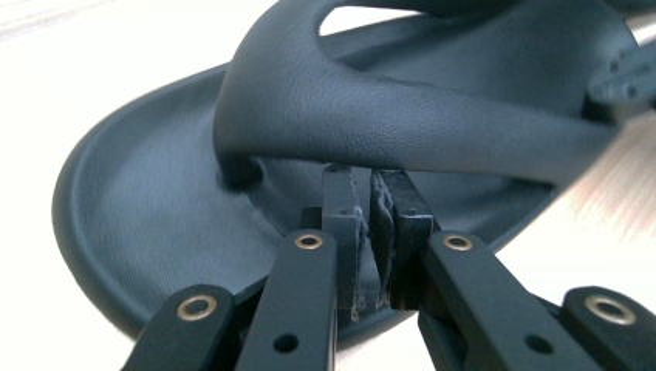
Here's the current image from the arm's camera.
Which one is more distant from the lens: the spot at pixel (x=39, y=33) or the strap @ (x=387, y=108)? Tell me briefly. the spot at pixel (x=39, y=33)
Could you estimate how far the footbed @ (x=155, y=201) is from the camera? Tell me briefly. Around 11.0 cm.
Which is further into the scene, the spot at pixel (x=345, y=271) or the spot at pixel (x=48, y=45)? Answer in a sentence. The more distant is the spot at pixel (x=48, y=45).
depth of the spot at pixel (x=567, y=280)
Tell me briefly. 16.3 cm from the camera.
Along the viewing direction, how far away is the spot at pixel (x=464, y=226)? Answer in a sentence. I'd say 13.7 cm.
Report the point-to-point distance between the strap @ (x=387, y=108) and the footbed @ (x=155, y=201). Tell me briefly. Roughly 8.0 cm in a straight line.
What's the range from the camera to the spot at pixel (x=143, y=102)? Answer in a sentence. The camera is 12.3 cm from the spot at pixel (x=143, y=102).
